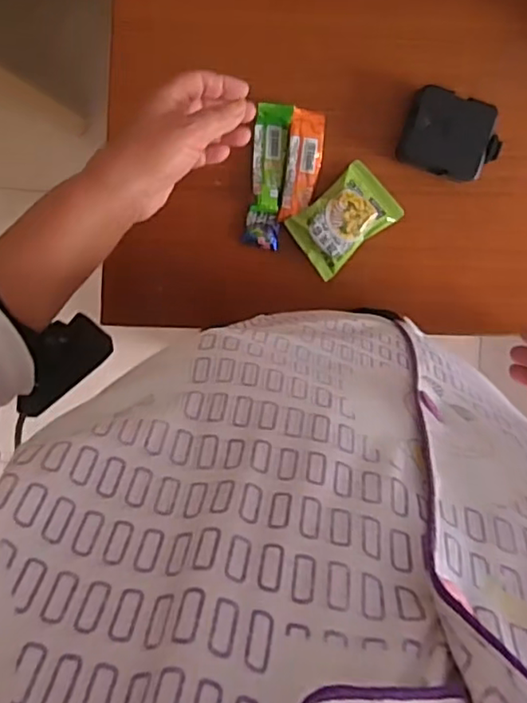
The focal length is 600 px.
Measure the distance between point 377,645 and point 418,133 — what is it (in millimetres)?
433

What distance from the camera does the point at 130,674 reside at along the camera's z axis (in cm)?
18.3

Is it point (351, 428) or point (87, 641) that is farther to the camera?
point (351, 428)

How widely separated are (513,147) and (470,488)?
42.1 centimetres

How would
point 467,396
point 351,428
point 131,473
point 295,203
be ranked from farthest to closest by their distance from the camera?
point 295,203 > point 467,396 > point 351,428 > point 131,473

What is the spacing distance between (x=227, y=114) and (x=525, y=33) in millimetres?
320

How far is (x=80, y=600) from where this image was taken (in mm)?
197

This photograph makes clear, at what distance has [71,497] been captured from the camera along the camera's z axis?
0.22 metres

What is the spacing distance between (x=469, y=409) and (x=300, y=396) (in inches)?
4.32

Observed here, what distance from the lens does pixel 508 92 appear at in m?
0.54

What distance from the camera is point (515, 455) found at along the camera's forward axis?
0.29 metres

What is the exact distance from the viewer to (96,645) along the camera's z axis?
0.19 m

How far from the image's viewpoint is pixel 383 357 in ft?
1.11

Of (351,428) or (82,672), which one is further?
(351,428)

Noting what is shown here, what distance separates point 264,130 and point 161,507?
388 mm

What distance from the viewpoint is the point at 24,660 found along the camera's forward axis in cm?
18.3

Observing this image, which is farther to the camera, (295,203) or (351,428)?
(295,203)

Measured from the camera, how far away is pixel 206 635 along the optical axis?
0.608ft

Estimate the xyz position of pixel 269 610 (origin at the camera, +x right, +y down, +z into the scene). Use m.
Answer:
(0.001, 0.068, 0.195)

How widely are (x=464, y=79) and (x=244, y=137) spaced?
0.789 feet

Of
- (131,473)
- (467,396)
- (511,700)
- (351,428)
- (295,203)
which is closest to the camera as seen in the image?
(511,700)

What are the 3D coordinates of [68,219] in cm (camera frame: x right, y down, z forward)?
(-12.2, -8.6, 36.2)

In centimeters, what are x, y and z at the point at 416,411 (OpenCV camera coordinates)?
(6.9, 2.1, 29.2)
